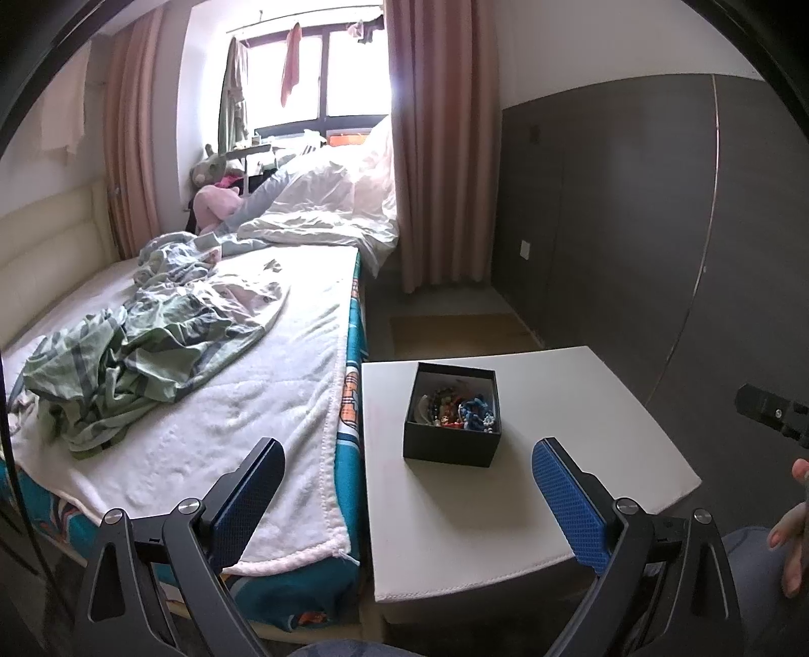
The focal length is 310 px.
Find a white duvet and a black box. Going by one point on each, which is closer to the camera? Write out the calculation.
White duvet: at (282, 391), depth ≈ 43.4 cm
Black box: at (425, 441), depth ≈ 32.5 cm
Comparison: 32.5 < 43.4
Answer: black box
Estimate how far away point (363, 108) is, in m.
2.056
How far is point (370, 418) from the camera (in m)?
0.400
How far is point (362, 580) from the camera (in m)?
0.240
